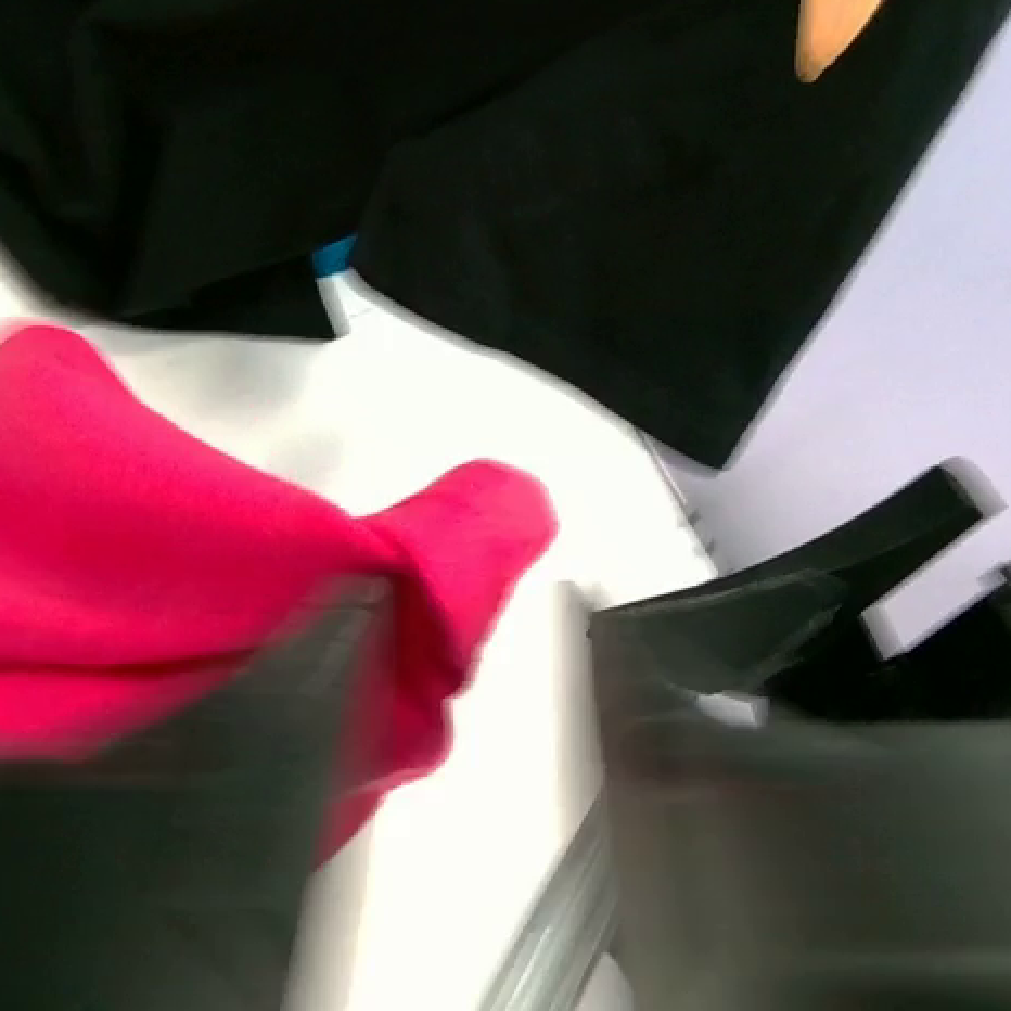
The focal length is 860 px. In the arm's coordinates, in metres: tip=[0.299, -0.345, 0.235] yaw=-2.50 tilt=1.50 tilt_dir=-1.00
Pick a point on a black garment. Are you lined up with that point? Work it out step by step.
Black garment: pixel (584, 165)
Where the gripper would land if lowered straight down: (7, 800)
Offset right in the image ≈ 0.055 m
Offset up in the image ≈ 0.185 m
Image right, in the arm's axes = (cos(yaw), sin(yaw)) = (cos(-2.50), sin(-2.50)) = (-0.801, -0.598)
Image up, in the arm's axes = (-sin(yaw), cos(yaw)) = (0.598, -0.801)
Move = offset right × image right + offset up × image up = 0.055 × (-0.801, -0.598) + 0.185 × (0.598, -0.801) = (0.067, -0.181) m
Goal = tip + move = (0.299, -0.345) + (0.067, -0.181) = (0.366, -0.526) m
Distance to move = √(0.067² + (-0.181)²) = 0.193 m
Lined up (within 0.02 m)? 0.193 ≥ 0.02, so no
